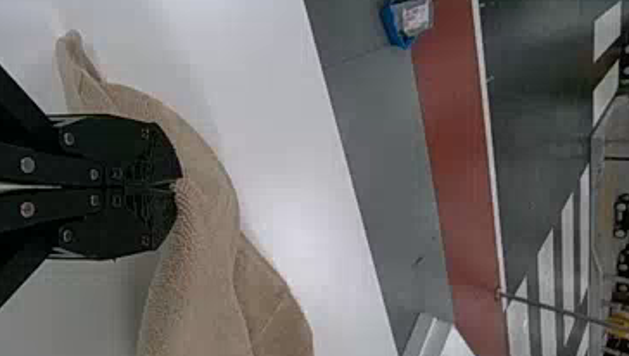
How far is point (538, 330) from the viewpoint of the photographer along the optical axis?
426.3 cm

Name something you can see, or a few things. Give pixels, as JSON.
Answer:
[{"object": "towel", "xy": [199, 310]}]

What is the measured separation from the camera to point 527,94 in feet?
11.25

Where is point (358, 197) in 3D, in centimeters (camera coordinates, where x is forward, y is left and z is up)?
(180.6, -21.1, -9.6)

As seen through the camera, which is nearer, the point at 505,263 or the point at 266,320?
the point at 266,320

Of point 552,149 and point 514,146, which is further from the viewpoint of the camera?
point 552,149

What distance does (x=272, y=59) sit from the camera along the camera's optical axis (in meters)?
0.40

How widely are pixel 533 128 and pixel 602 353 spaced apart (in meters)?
5.97

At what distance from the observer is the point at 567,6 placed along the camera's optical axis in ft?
13.56

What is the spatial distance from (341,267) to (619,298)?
9.07 metres

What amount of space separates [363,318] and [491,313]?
314.0 cm

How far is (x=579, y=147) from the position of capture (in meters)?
4.96

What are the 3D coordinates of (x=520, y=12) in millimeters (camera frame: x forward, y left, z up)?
(3177, -1731, 1385)

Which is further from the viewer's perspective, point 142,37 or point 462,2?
point 462,2

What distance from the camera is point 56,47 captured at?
26.4 cm

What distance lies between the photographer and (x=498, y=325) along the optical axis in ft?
10.86

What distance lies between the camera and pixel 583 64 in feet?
15.76

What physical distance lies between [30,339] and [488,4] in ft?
10.39
